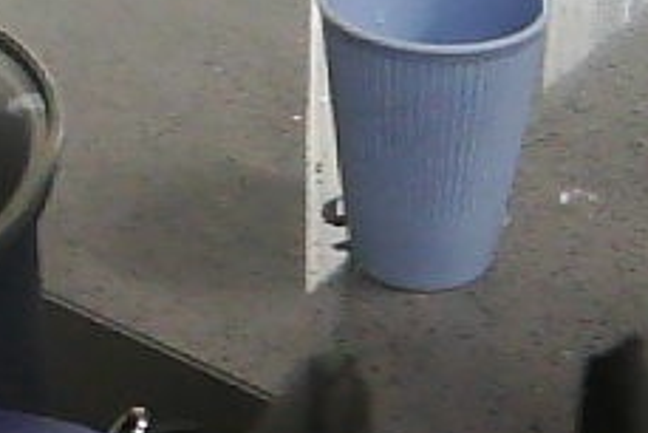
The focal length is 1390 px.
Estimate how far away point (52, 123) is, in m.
0.308
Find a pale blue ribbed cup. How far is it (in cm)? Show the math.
Pixel: (434, 162)
Opposite edges: (338, 132), (534, 106)
Span in pixels = sqrt((534 - 338)^2 + (132 - 106)^2) = 198 px
Actual span: about 7.1 cm
Depth = focal length * actual span / span in pixels = 1390 * 7.1 / 198 = 49.8 cm
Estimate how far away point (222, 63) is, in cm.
67.2
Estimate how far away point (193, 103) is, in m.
0.639
